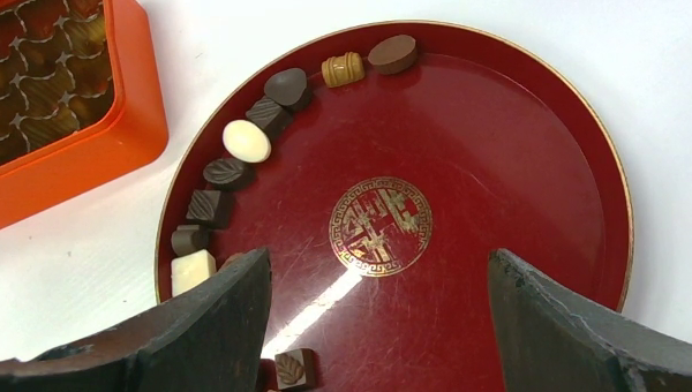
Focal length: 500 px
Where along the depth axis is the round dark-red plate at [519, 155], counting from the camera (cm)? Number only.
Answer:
32
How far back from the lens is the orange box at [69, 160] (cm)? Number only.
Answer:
38
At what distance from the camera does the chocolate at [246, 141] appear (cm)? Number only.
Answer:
37
